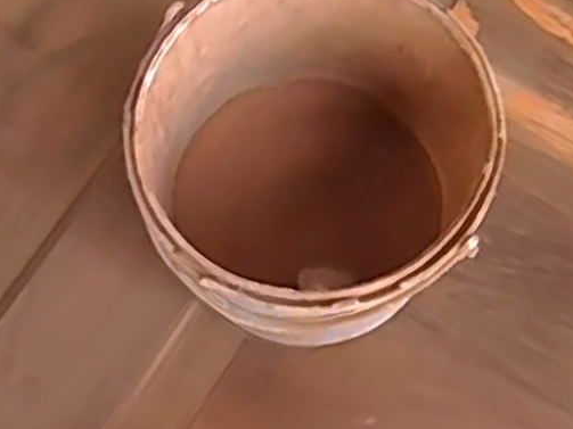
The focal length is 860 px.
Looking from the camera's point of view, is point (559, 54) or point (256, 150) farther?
point (559, 54)

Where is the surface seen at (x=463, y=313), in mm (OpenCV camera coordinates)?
(116, 64, 566)

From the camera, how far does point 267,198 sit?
22.05 inches

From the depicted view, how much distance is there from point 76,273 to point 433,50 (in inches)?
11.12

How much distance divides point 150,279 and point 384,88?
202 millimetres

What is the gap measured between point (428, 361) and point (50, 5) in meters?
0.385

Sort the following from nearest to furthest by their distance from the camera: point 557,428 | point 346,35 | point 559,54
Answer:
point 346,35, point 557,428, point 559,54

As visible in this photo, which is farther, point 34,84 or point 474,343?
point 34,84

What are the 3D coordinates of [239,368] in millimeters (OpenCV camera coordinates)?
(-30, 100, 574)

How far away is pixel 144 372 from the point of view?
57.6 centimetres

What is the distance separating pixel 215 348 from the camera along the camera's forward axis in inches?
22.71

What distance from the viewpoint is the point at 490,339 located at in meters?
0.564

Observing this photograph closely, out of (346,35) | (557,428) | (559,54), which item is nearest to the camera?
(346,35)

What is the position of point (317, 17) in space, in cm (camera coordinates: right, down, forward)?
(1.8, -11.3, 48.1)

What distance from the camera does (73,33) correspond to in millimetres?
643

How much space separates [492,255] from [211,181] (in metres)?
0.194

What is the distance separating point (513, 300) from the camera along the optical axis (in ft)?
1.856

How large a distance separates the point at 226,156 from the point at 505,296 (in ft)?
0.673

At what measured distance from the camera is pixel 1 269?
1.965 feet

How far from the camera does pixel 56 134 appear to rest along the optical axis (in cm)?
62.1

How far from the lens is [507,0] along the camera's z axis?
24.83 inches

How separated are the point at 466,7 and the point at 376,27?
0.560 feet

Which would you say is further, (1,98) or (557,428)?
(1,98)
